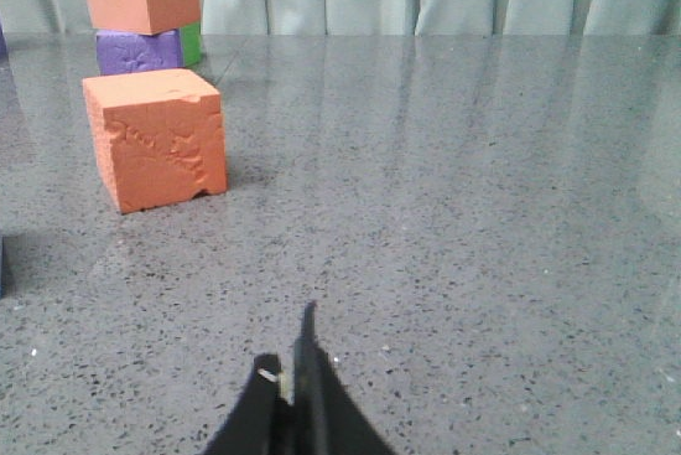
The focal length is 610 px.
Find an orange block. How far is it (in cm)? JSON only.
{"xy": [156, 124], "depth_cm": 31.8}
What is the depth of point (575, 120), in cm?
45.0
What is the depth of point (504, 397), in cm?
21.1
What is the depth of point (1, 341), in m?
0.242
